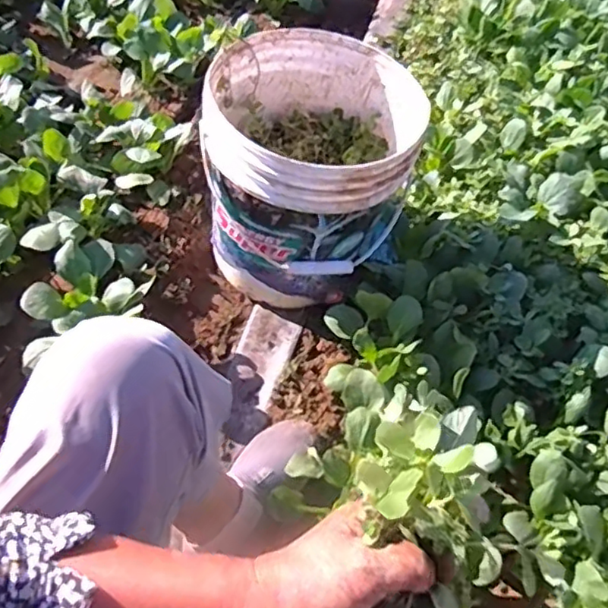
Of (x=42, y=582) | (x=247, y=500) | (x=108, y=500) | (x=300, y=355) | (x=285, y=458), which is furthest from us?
(x=300, y=355)

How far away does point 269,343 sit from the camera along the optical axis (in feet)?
3.334

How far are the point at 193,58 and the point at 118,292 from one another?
62.6 cm

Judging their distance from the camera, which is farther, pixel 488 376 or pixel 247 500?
pixel 488 376

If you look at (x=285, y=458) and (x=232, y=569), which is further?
(x=285, y=458)

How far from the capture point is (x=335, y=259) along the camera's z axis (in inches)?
36.81

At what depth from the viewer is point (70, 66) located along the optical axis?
1.352 meters

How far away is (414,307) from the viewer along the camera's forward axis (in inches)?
35.66

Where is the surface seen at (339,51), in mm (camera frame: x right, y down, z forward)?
(54, -393, 906)

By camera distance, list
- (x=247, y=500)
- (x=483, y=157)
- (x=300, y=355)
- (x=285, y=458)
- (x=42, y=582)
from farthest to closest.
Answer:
(x=483, y=157)
(x=300, y=355)
(x=285, y=458)
(x=247, y=500)
(x=42, y=582)

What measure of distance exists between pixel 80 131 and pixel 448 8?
0.940 m

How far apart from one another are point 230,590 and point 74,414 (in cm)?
16.6

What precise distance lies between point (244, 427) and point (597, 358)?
52.4cm

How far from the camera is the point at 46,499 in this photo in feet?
1.427

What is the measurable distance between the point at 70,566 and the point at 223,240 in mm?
656

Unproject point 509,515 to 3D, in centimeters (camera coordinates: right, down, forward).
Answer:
(27.2, 27.9, 83.7)

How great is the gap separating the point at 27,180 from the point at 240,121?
382 millimetres

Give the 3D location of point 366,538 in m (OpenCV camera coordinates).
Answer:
(0.037, 0.140, 0.377)

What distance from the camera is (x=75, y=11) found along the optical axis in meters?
1.345

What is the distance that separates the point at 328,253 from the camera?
92.0 centimetres

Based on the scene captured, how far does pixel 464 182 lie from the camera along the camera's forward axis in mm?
1104

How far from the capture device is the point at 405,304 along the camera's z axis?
909 mm

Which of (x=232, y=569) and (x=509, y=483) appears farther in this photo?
(x=509, y=483)
